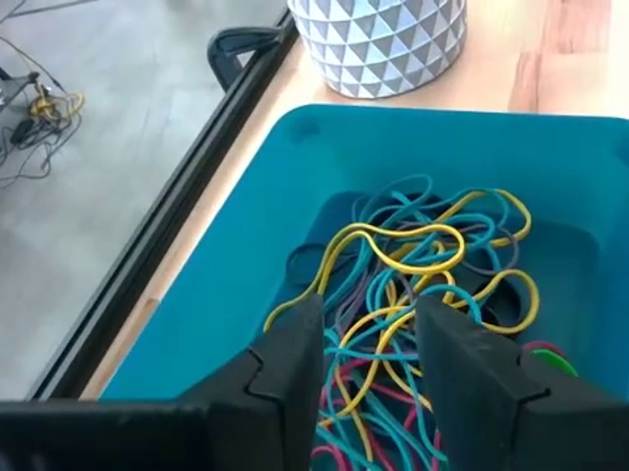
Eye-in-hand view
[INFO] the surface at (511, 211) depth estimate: 22.2 cm
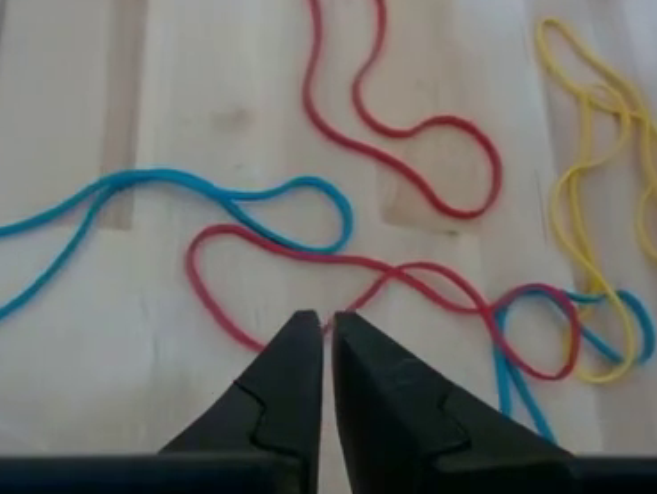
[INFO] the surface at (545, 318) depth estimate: 23.1 cm
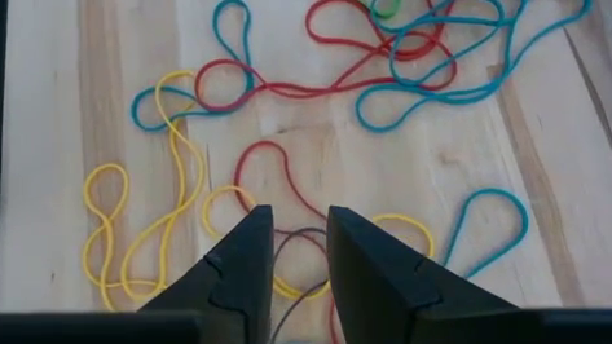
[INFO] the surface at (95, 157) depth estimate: 26.2 cm
